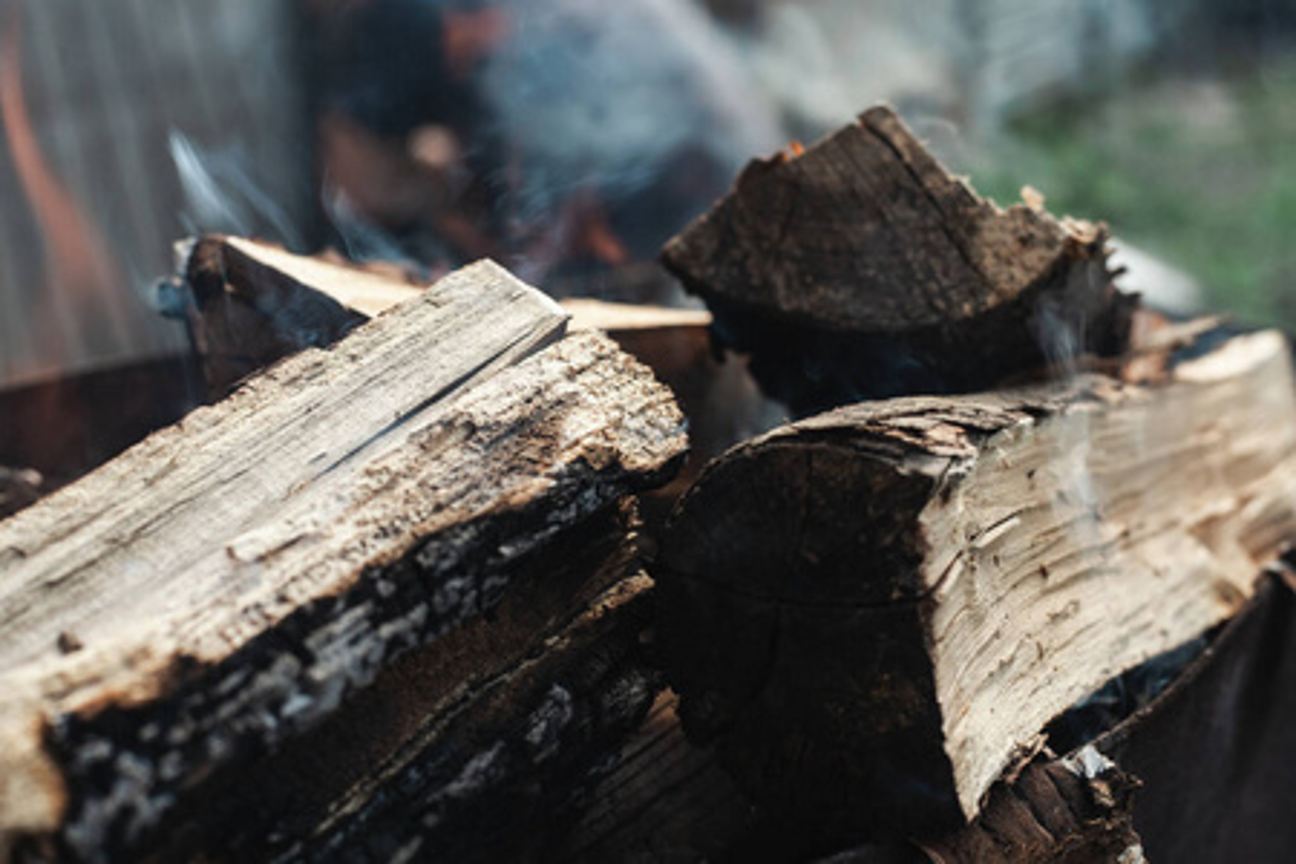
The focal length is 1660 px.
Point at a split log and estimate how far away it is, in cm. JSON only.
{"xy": [341, 295], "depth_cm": 48.6}
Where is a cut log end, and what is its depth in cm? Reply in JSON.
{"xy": [894, 272], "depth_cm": 48.8}
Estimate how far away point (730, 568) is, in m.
0.405
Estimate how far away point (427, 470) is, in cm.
38.7
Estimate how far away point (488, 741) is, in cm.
39.0
